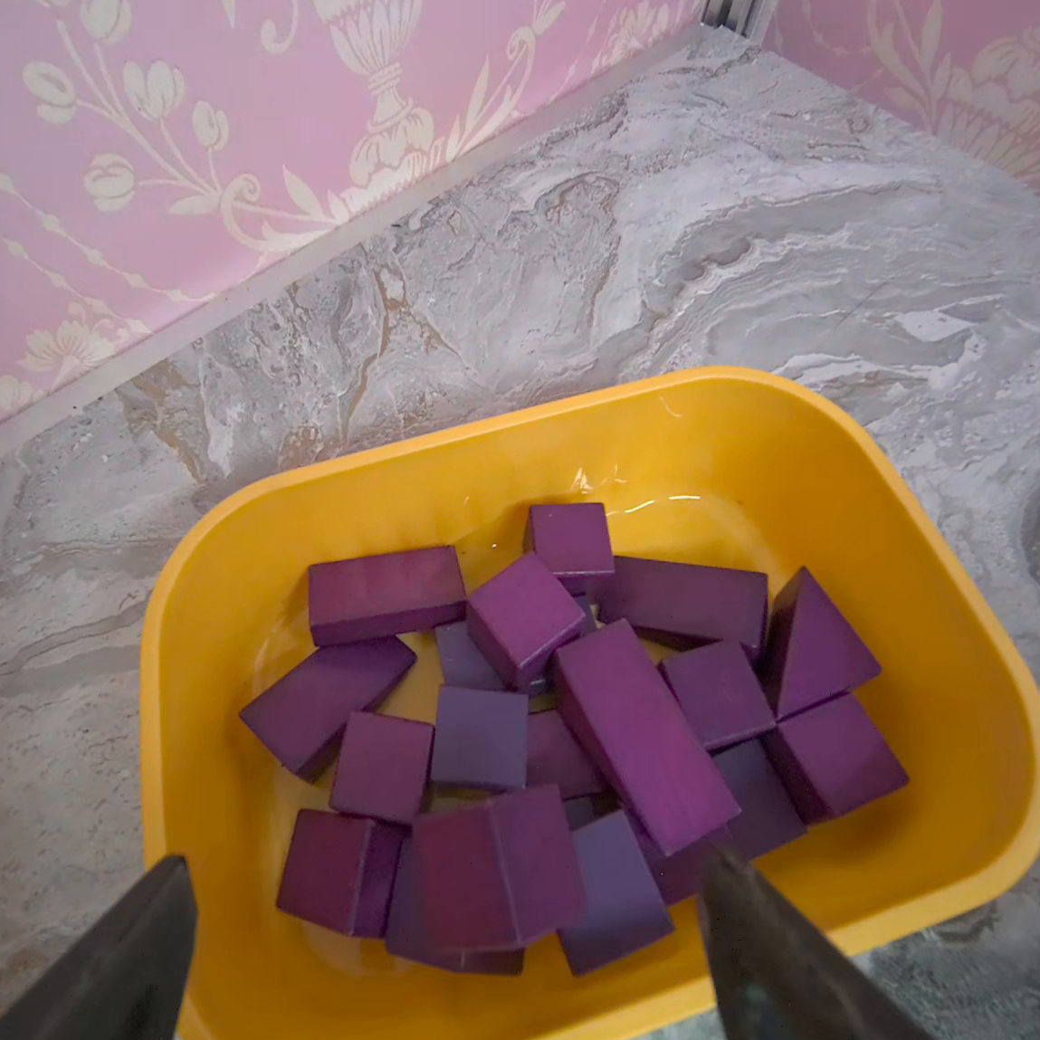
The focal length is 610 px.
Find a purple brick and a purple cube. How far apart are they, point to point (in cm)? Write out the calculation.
Purple brick: at (615, 703), depth ≈ 19.6 cm
Purple cube: at (344, 681), depth ≈ 22.6 cm
Offset across the image ≈ 9.2 cm
Depth offset = 22.6 − 19.6 = 3.0 cm
Total distance = √(offset across the image² + depth offset²) = √(9.2² + 3.0²) = 9.7 cm
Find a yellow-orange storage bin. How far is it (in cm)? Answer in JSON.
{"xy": [730, 469], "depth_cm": 25.1}
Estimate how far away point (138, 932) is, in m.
0.078
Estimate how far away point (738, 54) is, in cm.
43.1
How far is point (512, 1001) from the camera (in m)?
0.160
